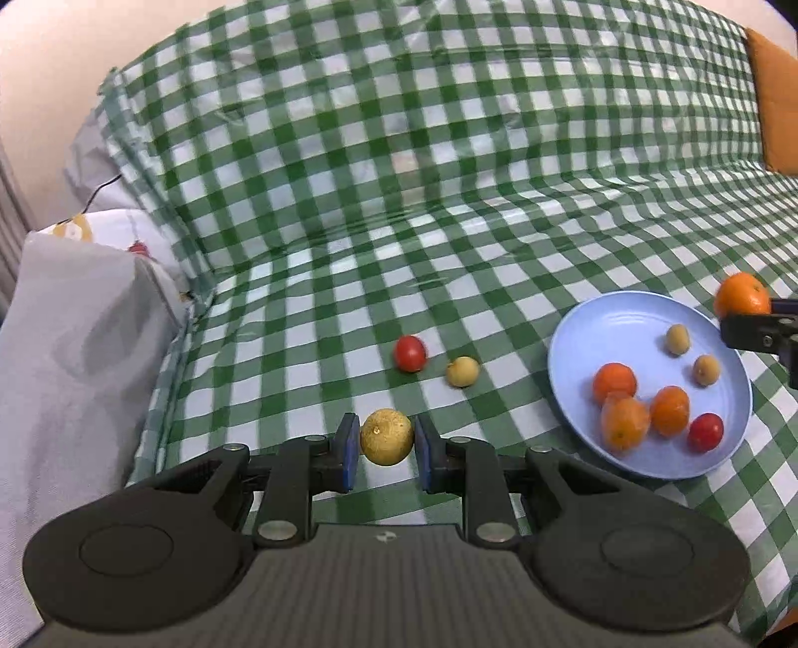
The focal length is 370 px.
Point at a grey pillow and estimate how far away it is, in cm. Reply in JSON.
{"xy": [75, 359], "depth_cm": 24.7}
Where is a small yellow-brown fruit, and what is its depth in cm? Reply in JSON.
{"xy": [387, 436], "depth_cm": 13.2}
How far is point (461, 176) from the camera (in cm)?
52.2
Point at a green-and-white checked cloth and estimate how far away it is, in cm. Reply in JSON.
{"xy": [448, 175], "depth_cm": 51.8}
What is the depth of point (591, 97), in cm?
46.8
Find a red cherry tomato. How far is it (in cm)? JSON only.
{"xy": [410, 352], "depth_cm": 33.1}
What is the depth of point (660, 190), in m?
0.467
